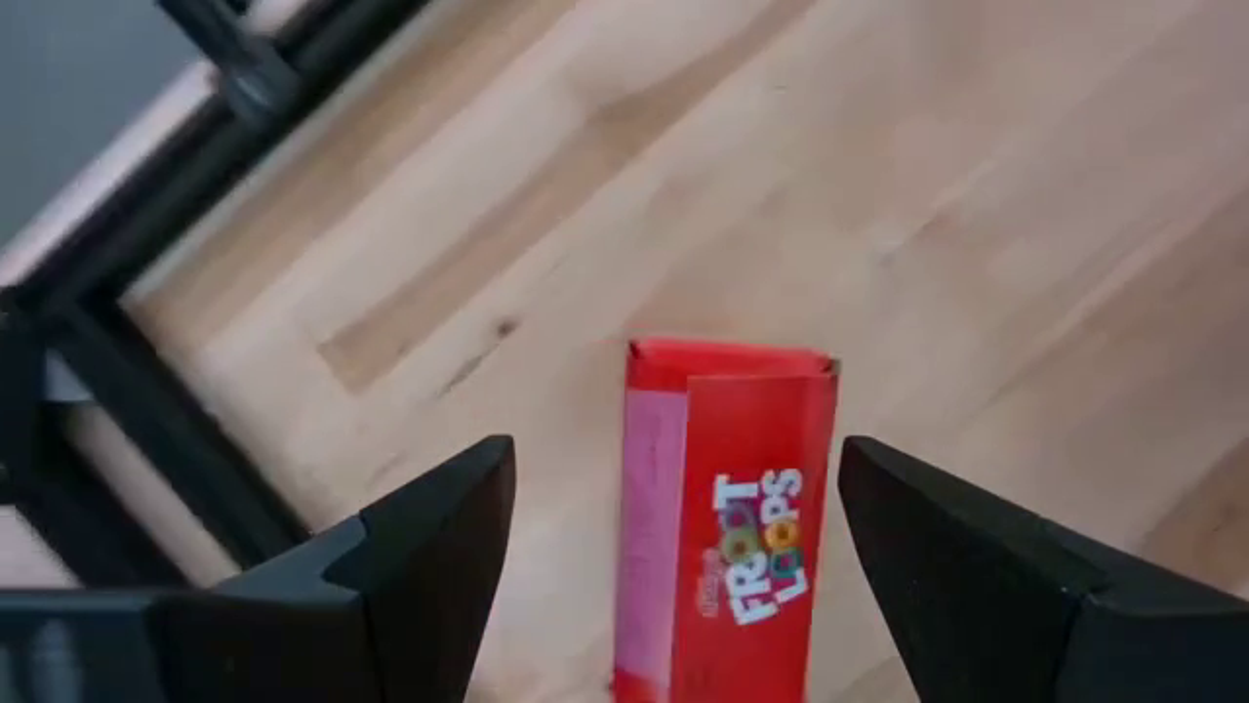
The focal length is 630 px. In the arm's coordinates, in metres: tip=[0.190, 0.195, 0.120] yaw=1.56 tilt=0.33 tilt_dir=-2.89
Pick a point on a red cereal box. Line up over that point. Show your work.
Red cereal box: at (723, 516)
Going straight down, the gripper lands at: (687, 467)
Gap right in the image ≈ 0.006 m
Gap up in the image ≈ -0.008 m
Image right, in the arm's axes = (cos(yaw), sin(yaw)) = (cos(1.56), sin(1.56)) = (0.011, 1.000)
Image up, in the arm's axes = (-sin(yaw), cos(yaw)) = (-1.000, 0.011)
Move = gap right × image right + gap up × image up = 0.006 × (0.011, 1.000) + (-0.008) × (-1.000, 0.011) = (0.008, 0.006) m
Goal = tip + move = (0.190, 0.195) + (0.008, 0.006) = (0.198, 0.201) m
Distance to move = √(0.008² + 0.006²) = 0.010 m
Lined up to begin with (within 0.02 m)? 0.010 < 0.02, so yes
